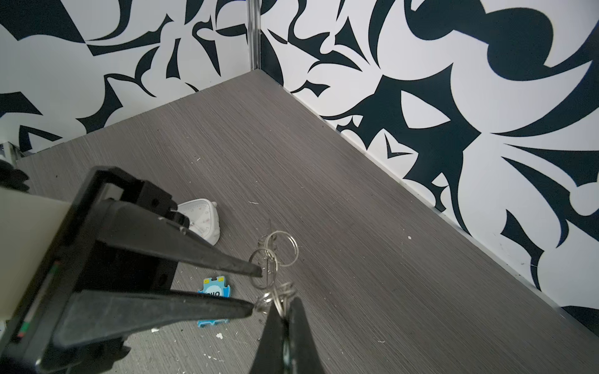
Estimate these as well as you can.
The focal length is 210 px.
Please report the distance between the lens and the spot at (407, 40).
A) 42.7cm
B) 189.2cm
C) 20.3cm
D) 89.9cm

A)

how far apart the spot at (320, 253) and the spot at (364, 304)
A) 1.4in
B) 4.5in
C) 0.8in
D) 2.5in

B)

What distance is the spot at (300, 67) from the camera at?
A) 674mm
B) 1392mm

A)

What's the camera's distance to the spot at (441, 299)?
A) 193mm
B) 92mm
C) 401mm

C)

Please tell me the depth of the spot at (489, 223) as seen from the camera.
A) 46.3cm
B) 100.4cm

A)

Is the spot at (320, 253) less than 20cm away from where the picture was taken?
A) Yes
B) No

B)

